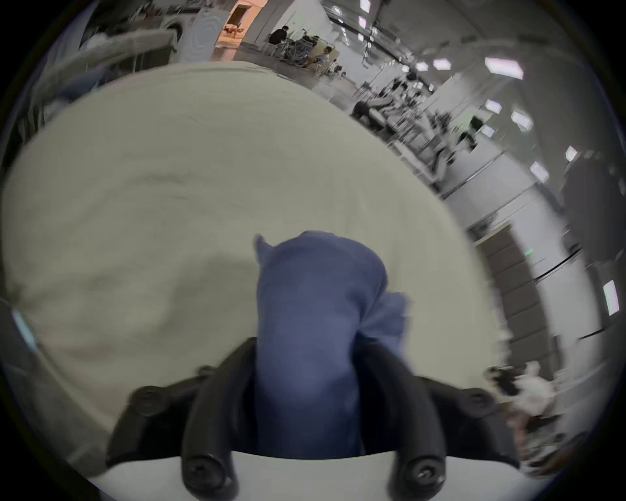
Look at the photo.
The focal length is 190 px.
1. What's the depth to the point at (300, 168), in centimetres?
29.1 cm
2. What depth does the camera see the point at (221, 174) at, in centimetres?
20.4 cm
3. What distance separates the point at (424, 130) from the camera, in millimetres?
2751 mm
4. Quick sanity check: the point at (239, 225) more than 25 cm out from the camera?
No
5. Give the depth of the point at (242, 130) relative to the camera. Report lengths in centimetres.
26.5 cm
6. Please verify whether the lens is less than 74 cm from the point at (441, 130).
No
